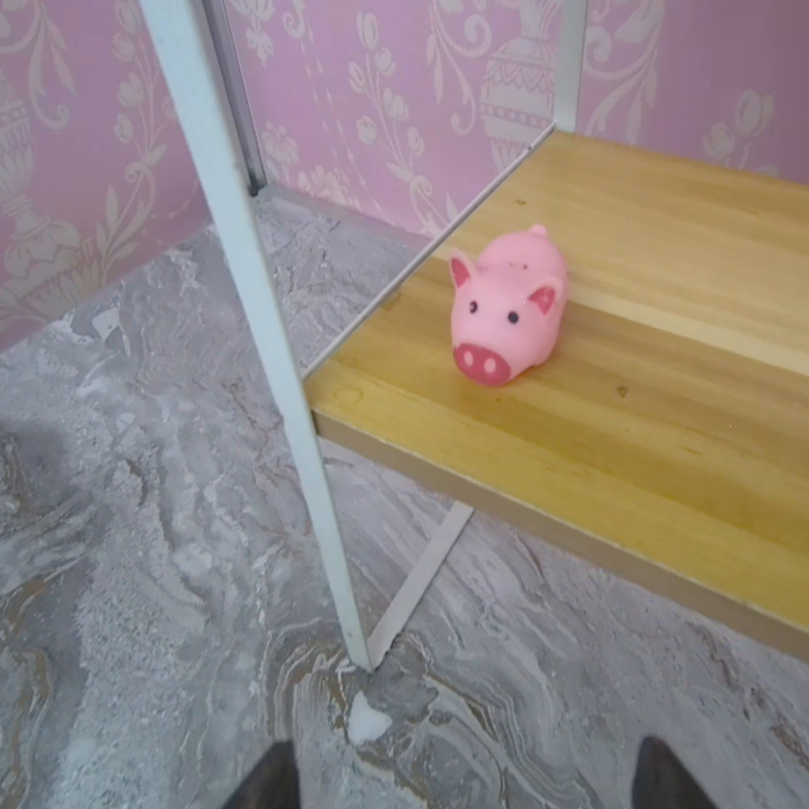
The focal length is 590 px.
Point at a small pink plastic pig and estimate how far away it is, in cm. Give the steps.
Pixel: (507, 310)
Endpoints: (507, 233), (512, 380)
Size in the image = √((512 - 507)² + (380 - 233)²) = 147 px
Real size ≈ 4.2 cm
Depth = focal length × real size / size in the image = 590 × 4.2 / 147 = 16.9 cm
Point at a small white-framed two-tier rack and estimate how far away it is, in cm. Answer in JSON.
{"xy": [800, 432], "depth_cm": 15.9}
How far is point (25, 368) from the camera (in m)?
0.425
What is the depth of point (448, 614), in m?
0.303
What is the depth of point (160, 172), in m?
0.572
